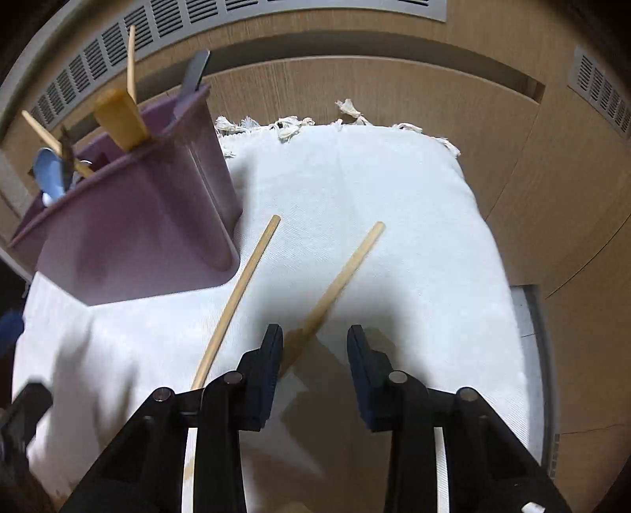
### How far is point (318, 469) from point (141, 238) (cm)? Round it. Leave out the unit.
15

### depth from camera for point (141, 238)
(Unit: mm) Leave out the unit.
98

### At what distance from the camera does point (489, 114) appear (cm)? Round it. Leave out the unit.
18

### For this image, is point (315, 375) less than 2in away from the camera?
Nope.

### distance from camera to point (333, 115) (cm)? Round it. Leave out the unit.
22

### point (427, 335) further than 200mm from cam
Nope.

